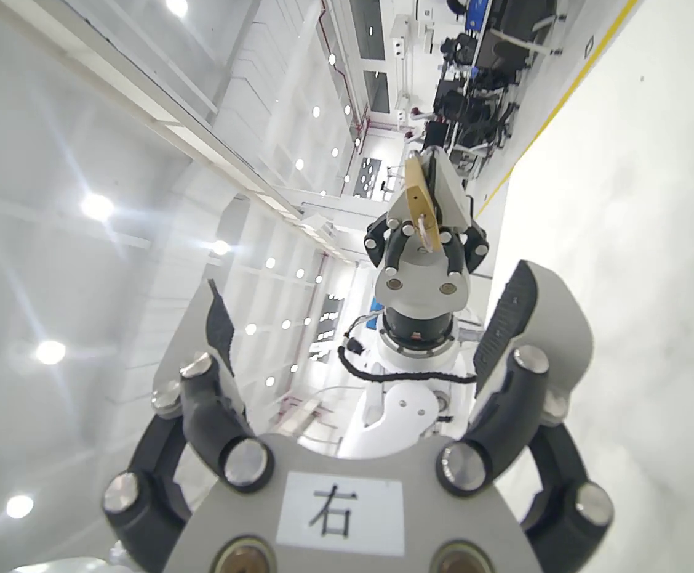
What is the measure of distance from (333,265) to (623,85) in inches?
291.52

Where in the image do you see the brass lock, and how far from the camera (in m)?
[418,191], 0.180 m

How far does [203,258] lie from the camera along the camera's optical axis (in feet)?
15.05

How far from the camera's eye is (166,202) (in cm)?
375.9

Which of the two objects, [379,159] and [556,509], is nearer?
[556,509]

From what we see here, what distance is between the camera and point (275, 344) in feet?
22.36

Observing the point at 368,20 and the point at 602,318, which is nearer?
the point at 602,318

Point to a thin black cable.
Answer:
(410, 376)

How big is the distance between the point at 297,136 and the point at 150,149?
114.12 inches

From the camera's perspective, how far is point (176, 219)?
3864mm

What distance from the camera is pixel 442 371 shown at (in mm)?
299

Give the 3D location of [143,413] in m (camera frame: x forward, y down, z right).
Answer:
(4.378, 1.874, -3.002)

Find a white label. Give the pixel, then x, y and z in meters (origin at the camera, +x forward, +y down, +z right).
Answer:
[341,512], at (0.065, 0.047, -0.001)

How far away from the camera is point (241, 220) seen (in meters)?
5.12

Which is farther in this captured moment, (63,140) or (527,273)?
(63,140)

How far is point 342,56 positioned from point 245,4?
98.84 inches

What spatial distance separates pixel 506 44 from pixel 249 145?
342.3 cm

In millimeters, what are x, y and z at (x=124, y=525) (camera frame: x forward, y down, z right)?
(68, 57, -52)

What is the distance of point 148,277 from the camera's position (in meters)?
3.79

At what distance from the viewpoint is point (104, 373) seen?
151.03 inches
